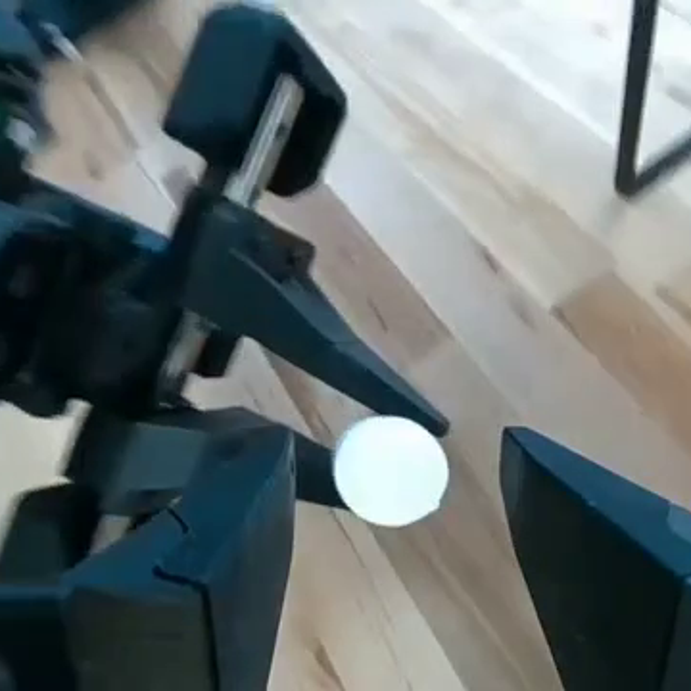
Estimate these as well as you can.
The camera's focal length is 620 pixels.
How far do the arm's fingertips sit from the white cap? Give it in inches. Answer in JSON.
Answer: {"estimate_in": 1.4}
